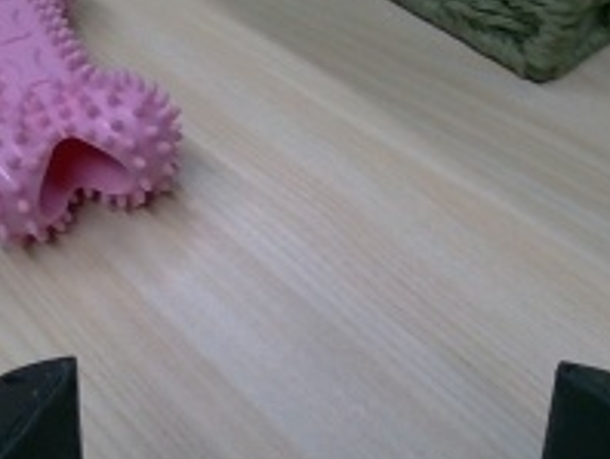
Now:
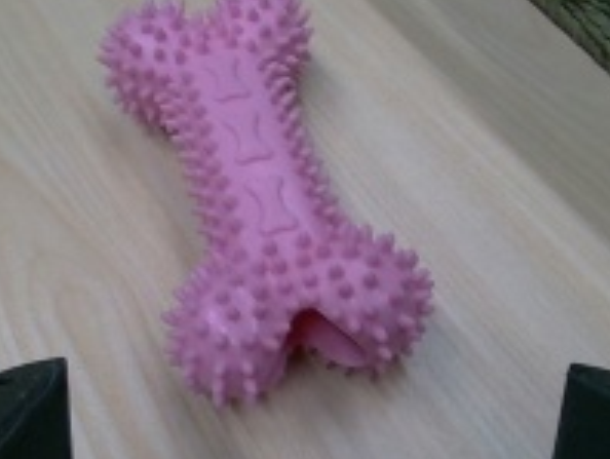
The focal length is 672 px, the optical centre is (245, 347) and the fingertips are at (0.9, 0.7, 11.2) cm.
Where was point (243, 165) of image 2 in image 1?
[4, 45]
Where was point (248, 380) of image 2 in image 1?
[19, 199]
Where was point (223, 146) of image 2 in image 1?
out of view
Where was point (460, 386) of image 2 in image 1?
[231, 206]
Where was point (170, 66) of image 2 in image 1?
out of view
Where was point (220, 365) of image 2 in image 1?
out of view
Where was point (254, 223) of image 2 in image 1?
[14, 82]
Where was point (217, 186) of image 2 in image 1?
out of view
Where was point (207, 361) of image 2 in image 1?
out of view
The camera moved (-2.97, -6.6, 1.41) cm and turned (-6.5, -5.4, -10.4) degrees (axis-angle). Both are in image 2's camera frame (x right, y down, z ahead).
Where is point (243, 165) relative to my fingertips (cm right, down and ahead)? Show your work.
Match in image 1: (4, 45)
Lens distortion: small
With the camera's turn undone = (4, 45) rotated by (6.5, 5.4, 10.4) degrees = (127, -78)
Shift in y = -78 - 165 = -243 px
Pixels from centre = -78 - 347 = -425 px
Depth = (focal length * move down - pixels from centre * move ahead) / shift = (672 * (-6.6) - (-425) * 1.41) / (-243) = (-4435.2 - (-599.25)) / (-243) = -3835.95 / (-243) = 15.8 cm
Right of the camera = (x - centre x) * depth / focal length = (243 - 245) * 15.8 / 672 = 0.0 cm
Down from the camera = (y - centre y) * depth / focal length = (165 - 347) * 15.8 / 672 = -4.3 cm
From the fingertips = (right, down, depth) - fingertips = (0.0, -4.3, 15.8) - (0.9, 0.7, 11.2) = (-0.9, -5.0, 4.6) cm
Between the fingers? no
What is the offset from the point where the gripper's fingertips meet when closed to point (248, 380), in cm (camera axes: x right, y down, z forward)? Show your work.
Match in image 1: (19, 199)
Lens distortion: small
With the camera's turn undone = (19, 199) rotated by (6.5, 5.4, 10.4) degrees = (118, 88)
Shift in y = 88 - 380 = -292 px
Pixels from centre = 88 - 347 = -259 px
Depth = (focal length * move down - pixels from centre * move ahead) / shift = (672 * (-6.6) - (-259) * 1.41) / (-292) = (-4435.2 - (-365.19)) / (-292) = -4070.01 / (-292) = 13.9 cm
Right of the camera = (x - centre x) * depth / focal length = (248 - 245) * 13.9 / 672 = 0.1 cm
Down from the camera = (y - centre y) * depth / focal length = (380 - 347) * 13.9 / 672 = 0.7 cm
From the fingertips = (right, down, depth) - fingertips = (0.1, 0.7, 13.9) - (0.9, 0.7, 11.2) = (-0.8, 0.0, 2.7) cm
Between the fingers? no
